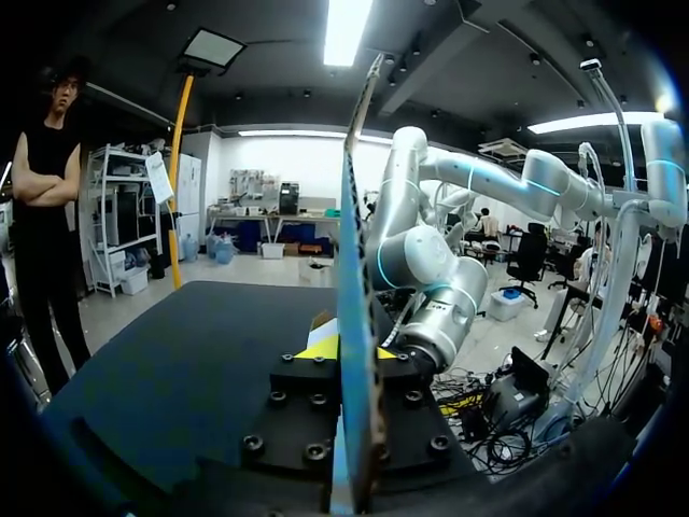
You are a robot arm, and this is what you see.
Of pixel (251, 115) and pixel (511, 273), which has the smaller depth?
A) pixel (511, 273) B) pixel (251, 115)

A

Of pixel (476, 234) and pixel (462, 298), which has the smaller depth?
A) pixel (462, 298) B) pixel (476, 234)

A

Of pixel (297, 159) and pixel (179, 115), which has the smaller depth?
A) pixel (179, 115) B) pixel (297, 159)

A

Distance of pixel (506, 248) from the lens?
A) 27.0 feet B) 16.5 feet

B

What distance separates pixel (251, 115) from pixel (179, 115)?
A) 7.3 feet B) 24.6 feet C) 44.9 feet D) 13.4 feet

D

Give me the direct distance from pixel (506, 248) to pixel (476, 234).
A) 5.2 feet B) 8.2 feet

A

